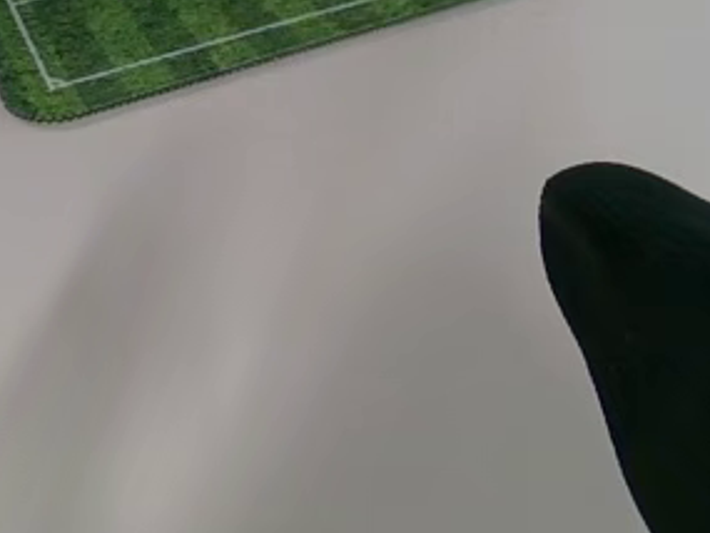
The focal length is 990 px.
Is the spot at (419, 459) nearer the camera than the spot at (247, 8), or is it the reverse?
spot at (419, 459)

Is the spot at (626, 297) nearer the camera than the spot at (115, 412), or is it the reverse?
spot at (626, 297)

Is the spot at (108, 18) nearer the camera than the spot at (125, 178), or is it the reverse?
spot at (125, 178)

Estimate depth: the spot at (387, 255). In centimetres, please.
21

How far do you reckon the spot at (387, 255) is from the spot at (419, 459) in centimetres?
5

